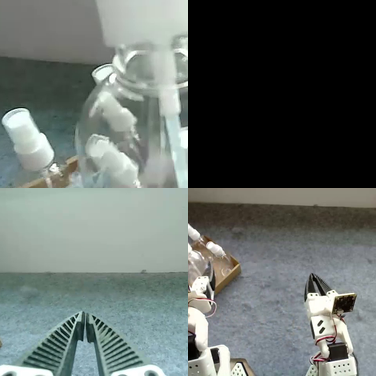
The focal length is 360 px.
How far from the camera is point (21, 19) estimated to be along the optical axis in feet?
1.833

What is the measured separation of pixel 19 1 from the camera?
0.541 meters

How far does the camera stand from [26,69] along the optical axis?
573mm

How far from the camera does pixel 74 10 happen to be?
51.7 cm

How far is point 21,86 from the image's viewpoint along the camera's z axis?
535 mm

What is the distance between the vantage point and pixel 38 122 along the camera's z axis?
46.5 cm

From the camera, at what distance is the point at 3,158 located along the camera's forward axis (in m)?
0.425

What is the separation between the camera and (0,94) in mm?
529

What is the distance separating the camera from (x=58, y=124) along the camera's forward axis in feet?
1.496
